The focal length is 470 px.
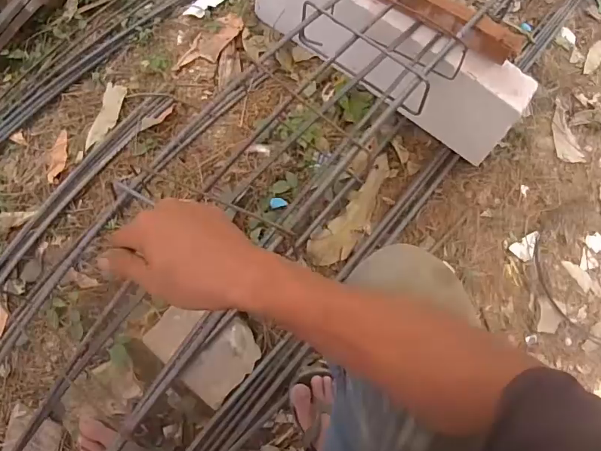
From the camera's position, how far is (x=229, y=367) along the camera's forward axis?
71.3cm

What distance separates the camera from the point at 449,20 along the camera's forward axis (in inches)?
27.24

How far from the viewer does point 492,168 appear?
0.893 metres

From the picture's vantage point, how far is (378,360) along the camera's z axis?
0.332m

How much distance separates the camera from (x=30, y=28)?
880 mm

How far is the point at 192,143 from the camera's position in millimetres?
844

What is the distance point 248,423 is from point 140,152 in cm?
50.8

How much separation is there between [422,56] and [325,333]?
56.9 centimetres

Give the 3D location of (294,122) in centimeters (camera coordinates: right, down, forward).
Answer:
(-1.4, -19.4, 87.1)

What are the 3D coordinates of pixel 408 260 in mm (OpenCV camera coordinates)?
(96, 32, 407)

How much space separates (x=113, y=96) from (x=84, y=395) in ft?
1.789

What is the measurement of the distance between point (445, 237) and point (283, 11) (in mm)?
545

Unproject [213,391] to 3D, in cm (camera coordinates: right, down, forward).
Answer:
(-14.5, 25.8, 69.6)

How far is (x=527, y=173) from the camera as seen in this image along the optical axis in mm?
900

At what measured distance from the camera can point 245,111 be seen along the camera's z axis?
2.863 ft

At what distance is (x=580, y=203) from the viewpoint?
892 millimetres

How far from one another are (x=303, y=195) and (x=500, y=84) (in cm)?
39.0

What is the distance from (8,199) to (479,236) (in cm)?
92.0
